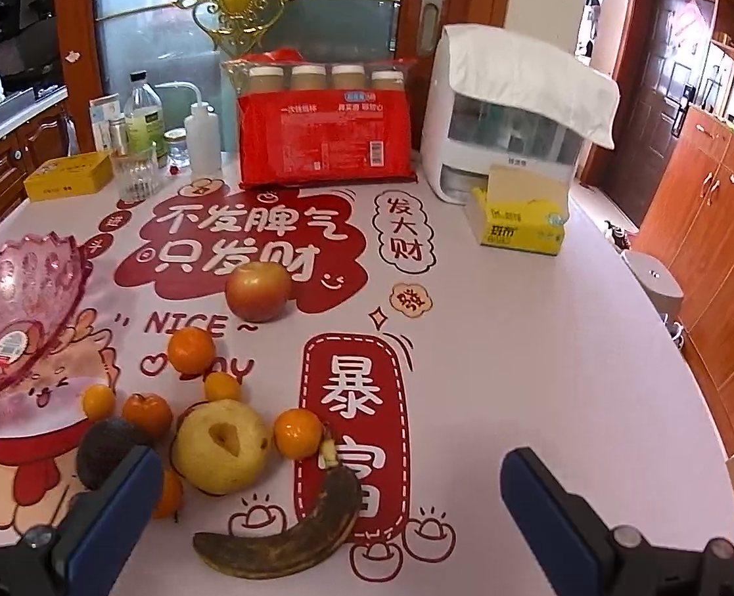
depth of the spot at pixel (495, 486) (centimetres): 30.4
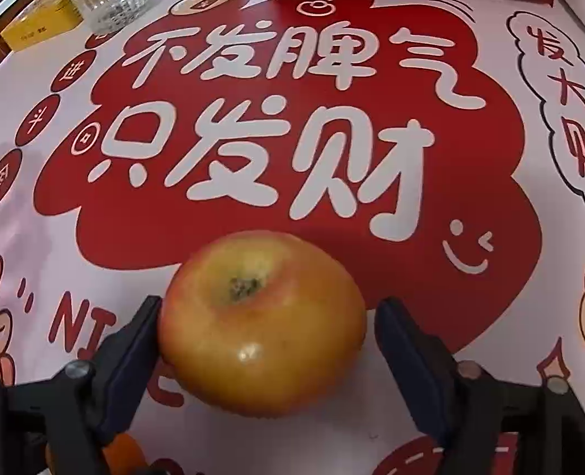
depth of the spot at pixel (107, 235) (centimetres): 17.0
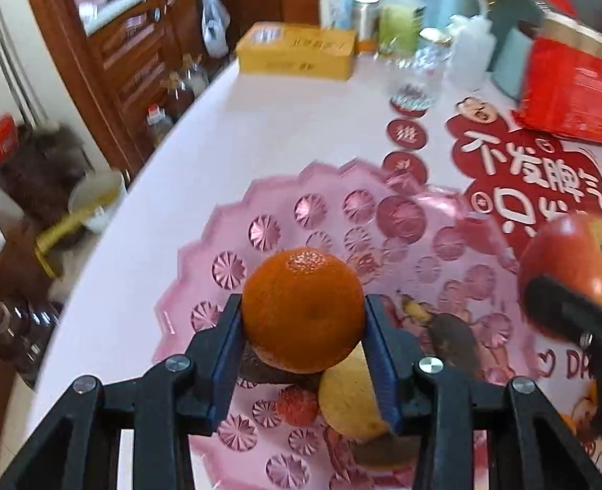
depth of the spot at pixel (418, 313) (centimetres): 24.7
